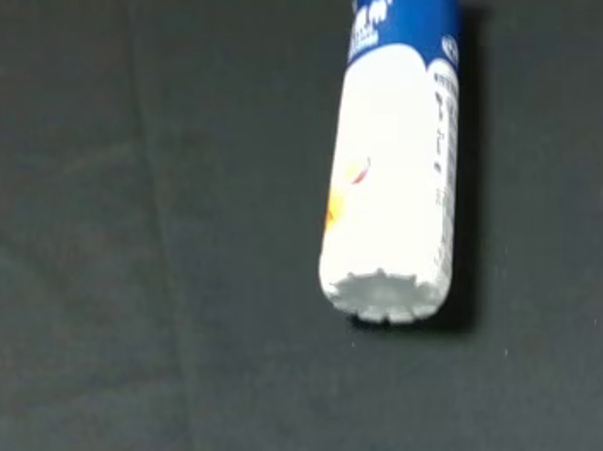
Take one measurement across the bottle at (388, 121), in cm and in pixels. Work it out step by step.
Real span ≈ 4.8 cm
Opposite edges: (339, 119), (456, 126)
Span in pixels = √((456 - 339)² + (126 - 119)²) = 117 px
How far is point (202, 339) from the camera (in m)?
0.414
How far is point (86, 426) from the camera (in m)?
0.395
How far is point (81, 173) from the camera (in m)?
0.450
